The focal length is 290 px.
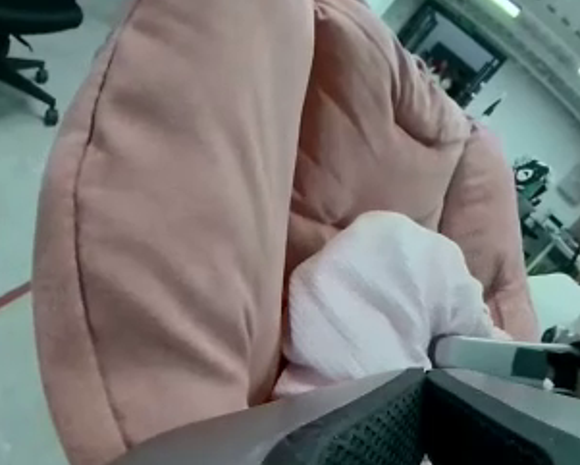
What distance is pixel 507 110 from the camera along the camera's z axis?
3.54 meters

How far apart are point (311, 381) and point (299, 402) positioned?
0.303 feet

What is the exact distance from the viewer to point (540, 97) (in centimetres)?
321.1

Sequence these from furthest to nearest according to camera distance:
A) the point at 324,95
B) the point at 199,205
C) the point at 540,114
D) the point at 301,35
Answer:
the point at 540,114 > the point at 324,95 > the point at 301,35 > the point at 199,205

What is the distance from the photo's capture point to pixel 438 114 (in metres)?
0.32

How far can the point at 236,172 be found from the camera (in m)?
0.13

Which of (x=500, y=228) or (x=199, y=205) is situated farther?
(x=500, y=228)

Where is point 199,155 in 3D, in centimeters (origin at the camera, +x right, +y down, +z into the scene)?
(-3.4, -2.8, 11.3)

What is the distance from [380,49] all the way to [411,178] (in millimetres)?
164

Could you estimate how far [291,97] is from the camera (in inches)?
6.67

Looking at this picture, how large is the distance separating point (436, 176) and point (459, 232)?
12.9 centimetres

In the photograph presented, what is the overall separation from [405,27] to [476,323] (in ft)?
18.84

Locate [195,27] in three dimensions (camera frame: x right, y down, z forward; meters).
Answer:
(-0.041, -0.074, 0.104)

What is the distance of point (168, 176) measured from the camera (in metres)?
0.10

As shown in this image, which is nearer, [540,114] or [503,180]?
[503,180]

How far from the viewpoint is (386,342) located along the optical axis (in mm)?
166

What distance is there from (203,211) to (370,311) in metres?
0.12

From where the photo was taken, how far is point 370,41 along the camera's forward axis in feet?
0.74

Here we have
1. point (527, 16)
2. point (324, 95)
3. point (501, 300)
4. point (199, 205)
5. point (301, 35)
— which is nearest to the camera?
point (199, 205)

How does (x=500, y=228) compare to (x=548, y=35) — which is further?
(x=548, y=35)

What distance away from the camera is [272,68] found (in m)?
0.14

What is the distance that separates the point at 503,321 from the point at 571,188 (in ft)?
16.64

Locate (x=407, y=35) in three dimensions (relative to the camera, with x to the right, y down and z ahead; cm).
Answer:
(176.3, -349.3, 425.3)
